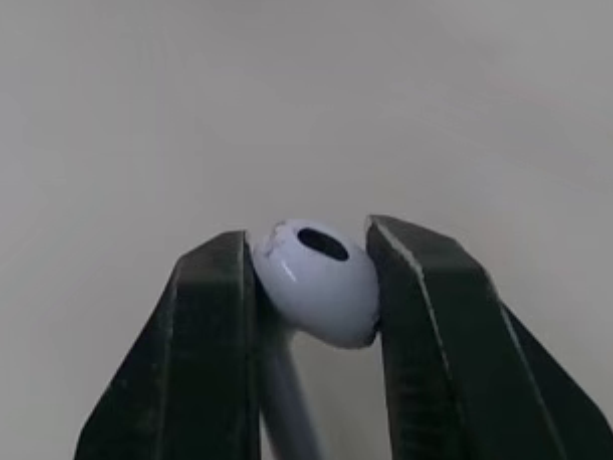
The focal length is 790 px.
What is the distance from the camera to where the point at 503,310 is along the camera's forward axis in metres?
0.076

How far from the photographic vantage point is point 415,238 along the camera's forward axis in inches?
3.58

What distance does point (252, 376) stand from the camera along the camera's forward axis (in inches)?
2.74

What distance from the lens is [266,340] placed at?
0.095 m

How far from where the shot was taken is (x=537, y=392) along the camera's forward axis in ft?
0.226

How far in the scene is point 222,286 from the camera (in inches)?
3.07

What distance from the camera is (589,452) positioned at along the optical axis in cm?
6.6

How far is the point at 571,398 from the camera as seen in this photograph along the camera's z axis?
70mm

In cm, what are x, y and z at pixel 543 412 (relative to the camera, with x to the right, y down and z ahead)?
(1.9, 1.5, 6.7)

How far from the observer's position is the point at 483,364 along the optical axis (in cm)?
7.0
